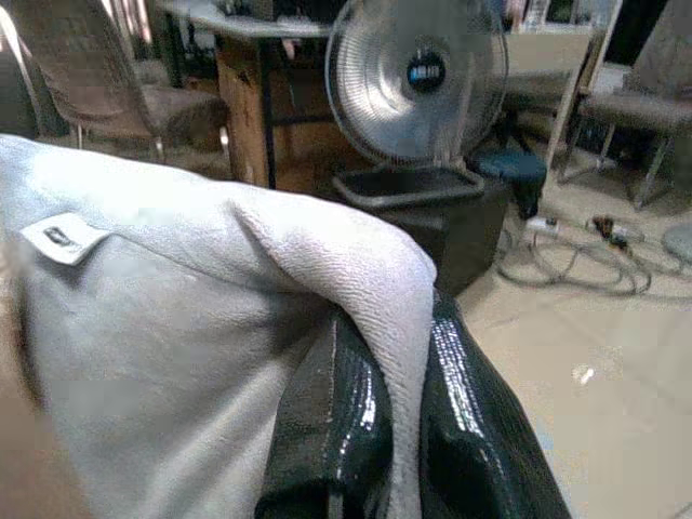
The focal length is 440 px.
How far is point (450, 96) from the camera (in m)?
1.035
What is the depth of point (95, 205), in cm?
14.8
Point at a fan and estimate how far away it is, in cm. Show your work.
Position in the image: (416, 72)
Endpoints: (331, 104), (501, 104)
Span in pixels = 501 - 331 = 170 px
True span ≈ 41.6 cm
Distance from the camera = focal length × true span / span in pixels = 440 × 41.6 / 170 = 107.7 cm
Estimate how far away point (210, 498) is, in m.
0.098
